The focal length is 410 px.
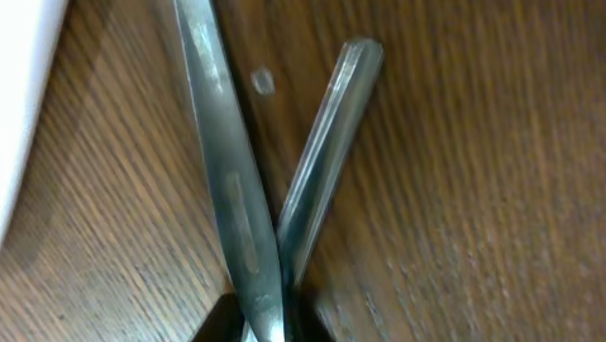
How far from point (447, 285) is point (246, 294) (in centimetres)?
4.8

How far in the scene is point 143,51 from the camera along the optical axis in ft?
0.251

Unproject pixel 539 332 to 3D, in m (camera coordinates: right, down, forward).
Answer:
(0.059, 0.040, 0.107)

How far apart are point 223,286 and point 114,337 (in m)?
0.030

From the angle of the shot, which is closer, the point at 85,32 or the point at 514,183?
the point at 85,32

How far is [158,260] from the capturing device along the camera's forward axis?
0.294 ft

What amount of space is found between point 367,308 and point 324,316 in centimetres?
1.0

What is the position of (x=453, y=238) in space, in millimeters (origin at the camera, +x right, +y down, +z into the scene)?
(34, 15, 97)

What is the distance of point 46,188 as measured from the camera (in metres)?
0.082

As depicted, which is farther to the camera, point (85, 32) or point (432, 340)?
point (432, 340)

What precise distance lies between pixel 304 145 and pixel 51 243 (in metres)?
0.059

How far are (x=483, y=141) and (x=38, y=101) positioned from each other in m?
0.090

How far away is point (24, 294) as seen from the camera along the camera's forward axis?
0.088 metres

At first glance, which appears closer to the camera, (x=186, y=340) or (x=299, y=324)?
(x=299, y=324)

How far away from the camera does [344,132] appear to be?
8.6 cm

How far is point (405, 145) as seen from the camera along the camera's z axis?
0.290ft

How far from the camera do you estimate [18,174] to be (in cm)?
7.7

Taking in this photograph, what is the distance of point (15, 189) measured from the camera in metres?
0.078

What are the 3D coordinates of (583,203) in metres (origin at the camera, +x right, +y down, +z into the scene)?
(0.063, 0.007, 0.098)

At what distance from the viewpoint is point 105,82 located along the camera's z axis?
0.253ft
